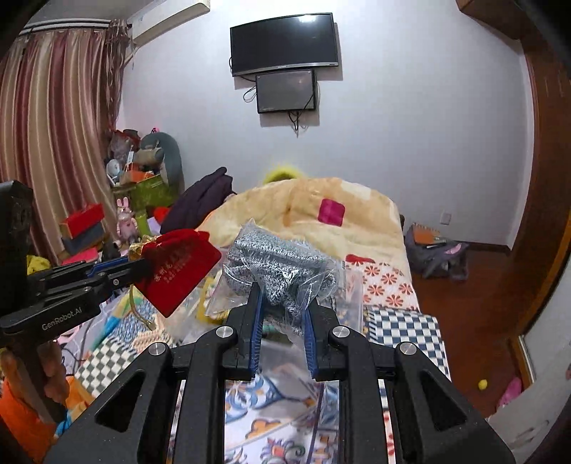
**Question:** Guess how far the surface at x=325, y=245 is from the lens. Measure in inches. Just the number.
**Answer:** 23.8

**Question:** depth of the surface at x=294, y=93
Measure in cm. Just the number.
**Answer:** 119.3

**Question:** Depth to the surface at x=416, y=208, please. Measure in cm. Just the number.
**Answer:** 139.8

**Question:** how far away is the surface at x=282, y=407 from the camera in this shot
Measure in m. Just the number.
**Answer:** 0.200

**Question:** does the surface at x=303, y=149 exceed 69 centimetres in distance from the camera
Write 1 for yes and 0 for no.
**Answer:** 1

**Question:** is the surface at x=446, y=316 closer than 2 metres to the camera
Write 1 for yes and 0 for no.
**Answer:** 1

